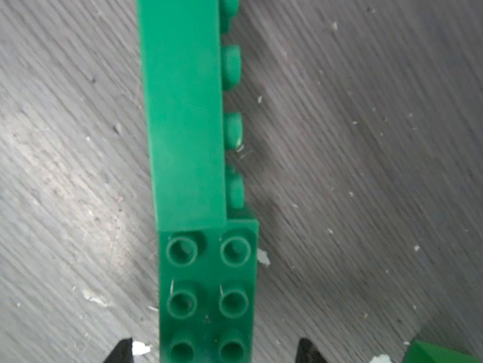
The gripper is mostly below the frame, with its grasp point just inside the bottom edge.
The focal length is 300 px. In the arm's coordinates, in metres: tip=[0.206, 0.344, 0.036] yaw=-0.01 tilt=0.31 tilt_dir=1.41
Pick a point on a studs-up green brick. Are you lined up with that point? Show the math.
Studs-up green brick: at (207, 315)
Spot straight below the gripper: (223, 353)
Gap right in the image ~ -0.005 m
Gap up in the image ~ 0.013 m
Image right, in the arm's axes = (cos(yaw), sin(yaw)) = (cos(-0.01), sin(-0.01)) = (1.000, -0.010)
Image up, in the arm's axes = (-sin(yaw), cos(yaw)) = (0.010, 1.000)
Move = gap right * image right + gap up * image up = -0.005 * (1.000, -0.010) + 0.013 * (0.010, 1.000) = (-0.005, 0.013) m
New position = tip + move = (0.206, 0.344) + (-0.005, 0.013) = (0.201, 0.357) m
Length of the move = sqrt((-0.005)**2 + 0.013**2) = 0.014 m
Lined up (within 0.02 m)? 0.014 < 0.02, so yes
